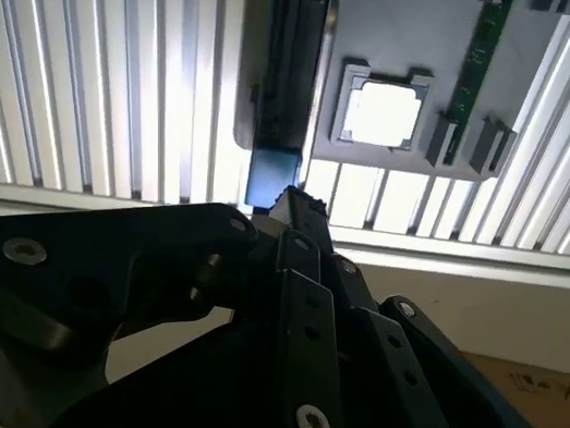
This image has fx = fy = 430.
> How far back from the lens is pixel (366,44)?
29.2 centimetres
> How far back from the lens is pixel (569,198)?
36.2 centimetres
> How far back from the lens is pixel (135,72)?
31.1 centimetres
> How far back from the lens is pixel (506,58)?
29.6 centimetres
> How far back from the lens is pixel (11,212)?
36.7 centimetres
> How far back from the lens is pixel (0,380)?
6.3 centimetres
